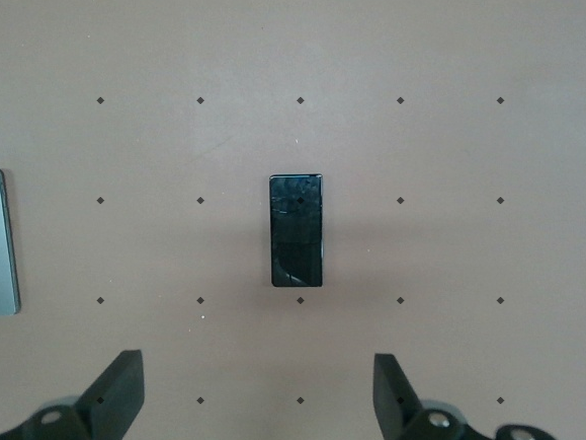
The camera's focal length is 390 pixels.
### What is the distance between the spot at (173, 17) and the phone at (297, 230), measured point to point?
32.5 cm

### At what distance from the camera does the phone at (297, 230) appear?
54.6 cm

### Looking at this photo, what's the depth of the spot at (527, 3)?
50.5 cm

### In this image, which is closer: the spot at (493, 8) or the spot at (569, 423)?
The spot at (493, 8)

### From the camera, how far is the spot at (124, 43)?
51.1 cm

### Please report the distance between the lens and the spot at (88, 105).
52.2 cm

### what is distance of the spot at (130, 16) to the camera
50.6 cm

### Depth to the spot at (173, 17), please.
50.7 cm

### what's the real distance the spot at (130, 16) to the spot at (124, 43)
3.6 cm

